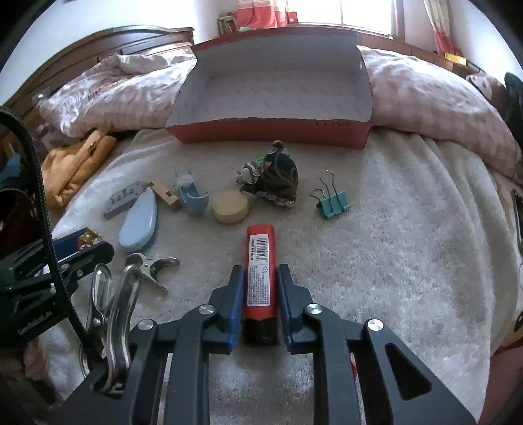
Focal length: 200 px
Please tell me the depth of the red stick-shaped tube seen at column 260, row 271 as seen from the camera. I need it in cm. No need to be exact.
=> Roughly 12 cm
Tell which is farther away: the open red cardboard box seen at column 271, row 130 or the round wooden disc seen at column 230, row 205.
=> The open red cardboard box
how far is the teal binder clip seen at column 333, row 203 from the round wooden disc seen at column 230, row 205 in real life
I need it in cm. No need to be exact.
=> Roughly 8 cm
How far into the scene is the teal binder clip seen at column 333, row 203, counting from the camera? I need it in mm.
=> Roughly 154 mm
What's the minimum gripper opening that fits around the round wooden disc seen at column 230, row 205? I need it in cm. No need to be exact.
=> Roughly 3 cm
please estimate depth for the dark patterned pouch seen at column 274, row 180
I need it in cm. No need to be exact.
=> Roughly 15 cm
